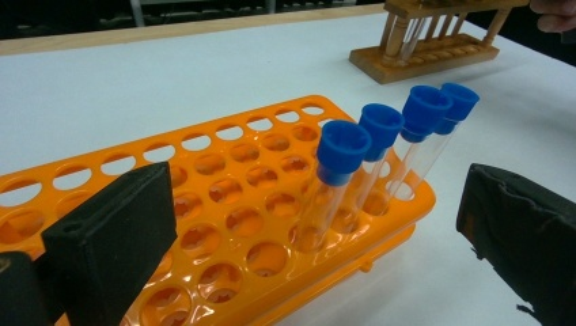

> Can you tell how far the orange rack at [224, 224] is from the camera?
14.4 centimetres
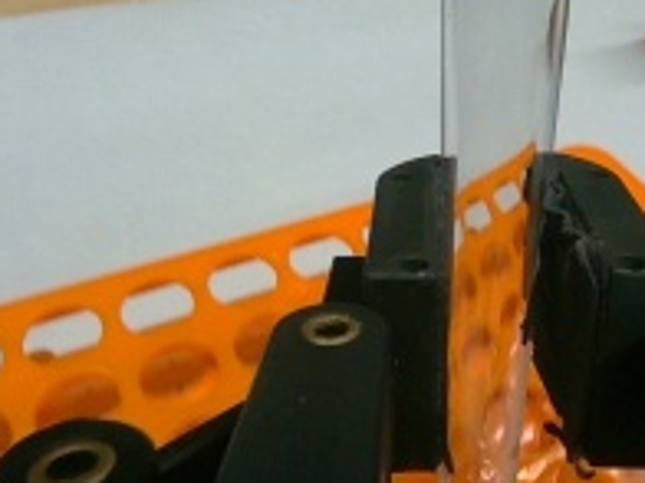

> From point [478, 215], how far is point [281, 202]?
21.8 centimetres
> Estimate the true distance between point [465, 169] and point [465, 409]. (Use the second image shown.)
3.3 centimetres
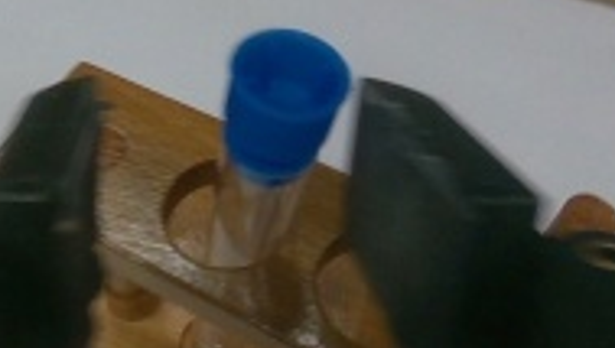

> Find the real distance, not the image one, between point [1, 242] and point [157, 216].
5.8 centimetres
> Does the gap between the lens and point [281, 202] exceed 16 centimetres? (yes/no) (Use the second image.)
yes
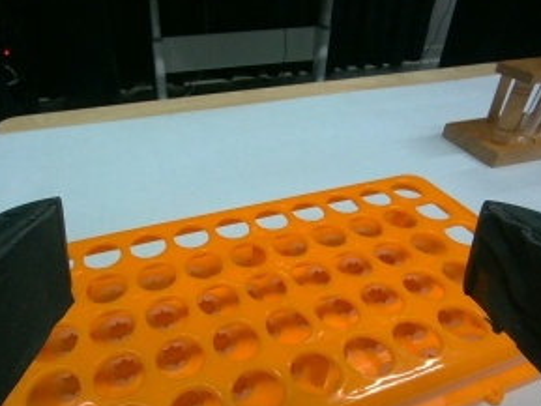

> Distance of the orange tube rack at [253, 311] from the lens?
17.2 centimetres
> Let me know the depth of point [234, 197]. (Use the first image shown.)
16.4 centimetres
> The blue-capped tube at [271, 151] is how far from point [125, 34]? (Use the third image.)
19.2 centimetres
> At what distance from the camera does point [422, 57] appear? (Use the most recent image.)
273.1 centimetres
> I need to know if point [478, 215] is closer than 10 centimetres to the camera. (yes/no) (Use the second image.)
yes
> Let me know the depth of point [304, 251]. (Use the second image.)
23.1 centimetres
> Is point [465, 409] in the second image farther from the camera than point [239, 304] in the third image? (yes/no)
no
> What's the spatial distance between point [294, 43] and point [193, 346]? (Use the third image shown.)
11.9 centimetres
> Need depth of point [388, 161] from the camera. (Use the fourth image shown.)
38.8 centimetres
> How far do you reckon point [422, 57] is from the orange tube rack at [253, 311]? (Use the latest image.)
291.6 centimetres
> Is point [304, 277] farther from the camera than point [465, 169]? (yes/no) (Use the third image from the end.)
yes
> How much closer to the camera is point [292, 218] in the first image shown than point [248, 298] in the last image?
2.6 centimetres
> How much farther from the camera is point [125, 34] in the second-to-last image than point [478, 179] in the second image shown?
18.8 centimetres
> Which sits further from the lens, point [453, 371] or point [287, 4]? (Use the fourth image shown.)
point [287, 4]
